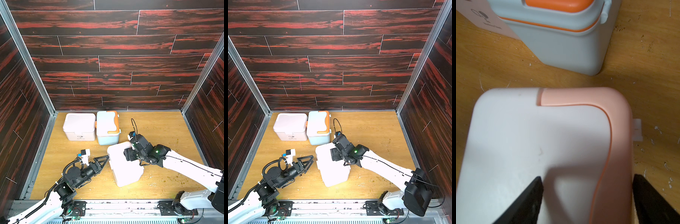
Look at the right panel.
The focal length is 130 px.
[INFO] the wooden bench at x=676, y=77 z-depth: 215 millimetres
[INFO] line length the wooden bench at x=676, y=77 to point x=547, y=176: 275 millimetres
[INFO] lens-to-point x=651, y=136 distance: 211 millimetres
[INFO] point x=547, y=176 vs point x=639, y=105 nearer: Point x=547, y=176
